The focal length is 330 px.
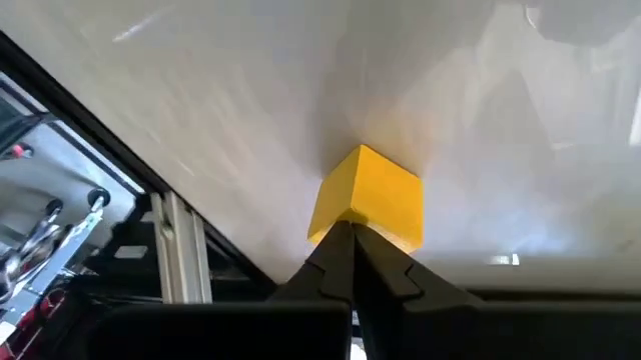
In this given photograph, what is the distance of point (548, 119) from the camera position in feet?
0.306

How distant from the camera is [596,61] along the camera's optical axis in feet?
0.260

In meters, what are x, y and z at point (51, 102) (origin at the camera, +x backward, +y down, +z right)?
(-0.139, -0.033, -0.116)

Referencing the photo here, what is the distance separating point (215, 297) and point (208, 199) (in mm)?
79

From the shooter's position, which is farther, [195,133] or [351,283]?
[195,133]

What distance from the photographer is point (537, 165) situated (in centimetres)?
10.6

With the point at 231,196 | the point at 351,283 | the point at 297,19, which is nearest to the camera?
the point at 351,283

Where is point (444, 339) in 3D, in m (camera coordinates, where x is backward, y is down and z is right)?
(-0.045, 0.022, 0.017)

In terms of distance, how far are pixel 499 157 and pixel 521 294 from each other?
0.099 m

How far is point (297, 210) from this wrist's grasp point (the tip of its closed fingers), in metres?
0.053

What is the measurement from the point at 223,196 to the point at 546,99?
0.452ft

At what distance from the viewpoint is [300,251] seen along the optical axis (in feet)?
0.613

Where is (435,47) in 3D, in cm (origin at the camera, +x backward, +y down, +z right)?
(-8.6, -3.5, 3.1)

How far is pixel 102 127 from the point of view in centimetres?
14.6

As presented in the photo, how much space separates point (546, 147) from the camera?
100 mm

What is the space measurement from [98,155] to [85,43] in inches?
2.59

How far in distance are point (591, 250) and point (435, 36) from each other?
113 mm

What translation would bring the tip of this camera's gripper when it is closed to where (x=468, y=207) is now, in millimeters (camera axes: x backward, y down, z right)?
(-18, -7, 48)

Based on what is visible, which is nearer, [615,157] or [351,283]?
[351,283]

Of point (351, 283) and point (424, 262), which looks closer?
point (351, 283)

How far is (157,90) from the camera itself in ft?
0.398

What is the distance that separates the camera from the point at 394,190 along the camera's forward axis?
11.1 centimetres

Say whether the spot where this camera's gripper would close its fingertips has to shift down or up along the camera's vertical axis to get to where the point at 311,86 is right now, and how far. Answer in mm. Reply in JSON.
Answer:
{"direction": "up", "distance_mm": 48}

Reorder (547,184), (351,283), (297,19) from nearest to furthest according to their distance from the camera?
(351,283) → (297,19) → (547,184)

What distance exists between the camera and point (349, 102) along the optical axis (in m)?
0.105

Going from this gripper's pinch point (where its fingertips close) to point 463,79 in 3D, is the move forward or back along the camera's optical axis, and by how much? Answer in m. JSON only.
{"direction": "back", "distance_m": 0.019}

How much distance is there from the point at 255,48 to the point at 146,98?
0.056 metres
